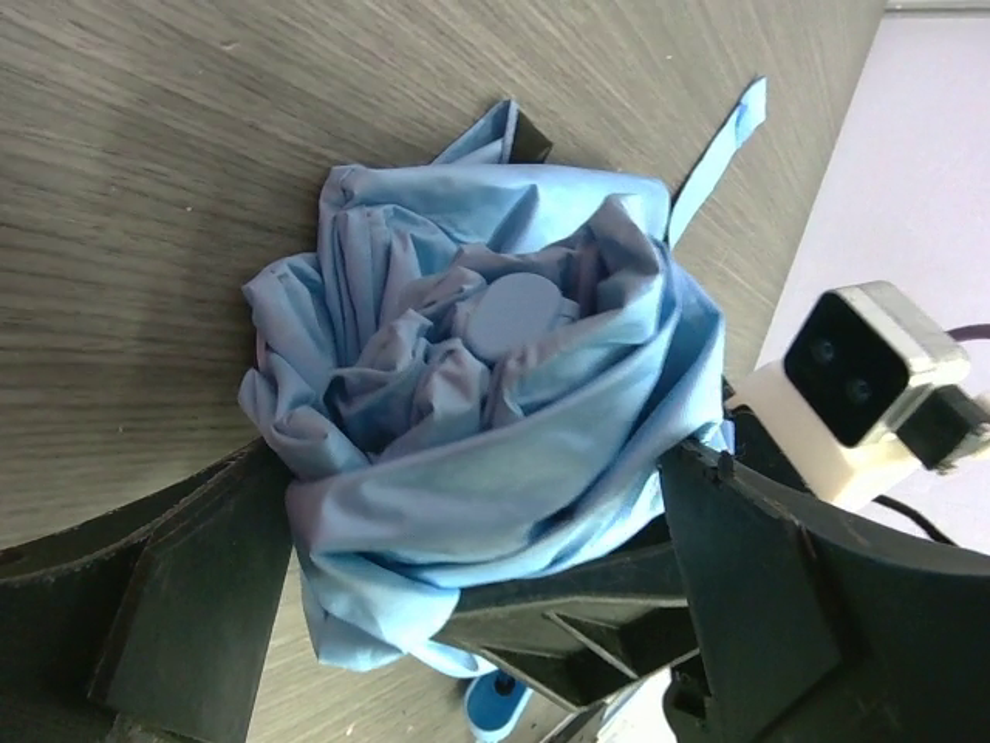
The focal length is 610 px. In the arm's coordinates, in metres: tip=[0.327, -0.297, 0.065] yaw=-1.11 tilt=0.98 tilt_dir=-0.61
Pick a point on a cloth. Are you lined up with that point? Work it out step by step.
Cloth: pixel (452, 472)
Spot straight below the gripper: (340, 388)
Gap right in the picture ≈ -0.022 m (measured in the arm's xy plane; from this camera angle, the point appears right of the landing spot)
Gap up in the picture ≈ 0.010 m (measured in the arm's xy plane; from this camera angle, the point appears below the landing spot)
Picture right, in the arm's axes = (cos(yaw), sin(yaw)) = (cos(-1.11), sin(-1.11)) = (0.445, -0.896)
Picture up, in the arm's axes = (-sin(yaw), cos(yaw)) = (0.896, 0.445)
Move = gap right · picture right + gap up · picture up = -0.022 · (0.445, -0.896) + 0.010 · (0.896, 0.445) = (-0.001, 0.024) m
Target = tip + move = (0.327, -0.297) + (-0.001, 0.024) = (0.326, -0.273) m
Distance to move = √((-0.001)² + 0.024²) = 0.024 m
Lined up (within 0.02 m)? 0.024 ≥ 0.02, so no
